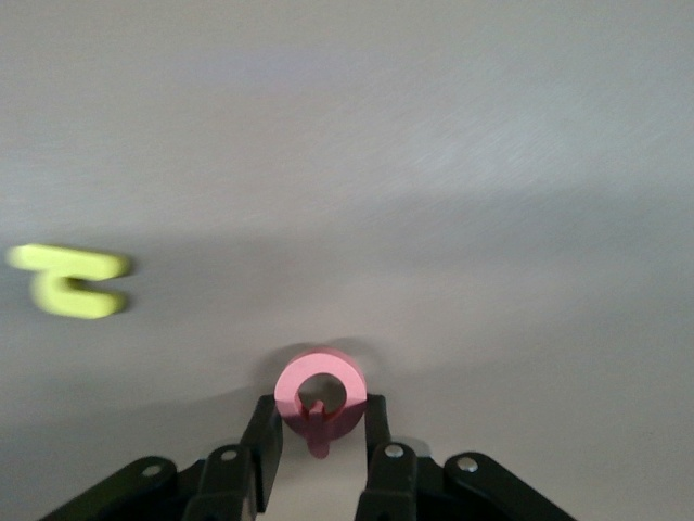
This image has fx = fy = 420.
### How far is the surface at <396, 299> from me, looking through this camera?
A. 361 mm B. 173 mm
B. 173 mm

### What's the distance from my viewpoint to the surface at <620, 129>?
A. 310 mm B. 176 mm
B. 176 mm

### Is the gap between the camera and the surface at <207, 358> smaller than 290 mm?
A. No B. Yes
B. Yes

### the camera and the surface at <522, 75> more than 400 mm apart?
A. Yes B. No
B. No

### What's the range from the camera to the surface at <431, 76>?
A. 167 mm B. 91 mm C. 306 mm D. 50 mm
A. 167 mm

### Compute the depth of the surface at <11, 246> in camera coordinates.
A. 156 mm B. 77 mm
A. 156 mm

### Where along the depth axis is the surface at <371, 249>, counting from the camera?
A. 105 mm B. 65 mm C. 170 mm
C. 170 mm

